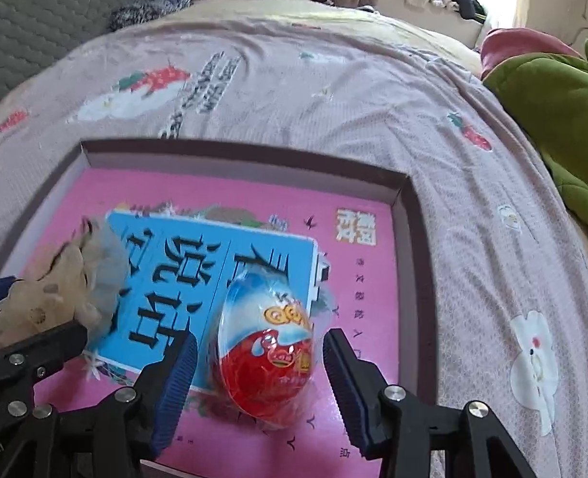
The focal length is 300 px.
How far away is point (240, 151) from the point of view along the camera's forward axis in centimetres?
22.3

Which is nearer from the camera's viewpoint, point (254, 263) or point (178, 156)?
point (254, 263)

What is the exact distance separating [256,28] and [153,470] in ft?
2.285

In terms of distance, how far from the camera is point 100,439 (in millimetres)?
46

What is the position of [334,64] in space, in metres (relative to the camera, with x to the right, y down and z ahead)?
(0.071, -0.276, 0.408)

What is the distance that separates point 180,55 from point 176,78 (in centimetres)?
11.0

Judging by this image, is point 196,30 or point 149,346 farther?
point 196,30

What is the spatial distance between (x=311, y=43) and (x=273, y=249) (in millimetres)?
472

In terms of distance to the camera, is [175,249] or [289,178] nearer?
[175,249]

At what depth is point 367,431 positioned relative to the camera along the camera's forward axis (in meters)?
0.064

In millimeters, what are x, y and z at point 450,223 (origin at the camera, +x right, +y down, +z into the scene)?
(138, -15, 233)

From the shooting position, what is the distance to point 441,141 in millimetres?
307

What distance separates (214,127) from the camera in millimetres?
279

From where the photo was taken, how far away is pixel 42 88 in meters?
0.355

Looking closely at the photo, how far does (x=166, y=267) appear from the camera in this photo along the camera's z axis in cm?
17.9

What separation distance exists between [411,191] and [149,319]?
20.1cm

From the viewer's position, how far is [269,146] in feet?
0.721

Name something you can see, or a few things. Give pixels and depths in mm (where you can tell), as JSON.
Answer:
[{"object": "wrapped red-and-blue toy egg", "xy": [267, 348], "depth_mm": 109}, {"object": "green blanket", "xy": [578, 126]}]
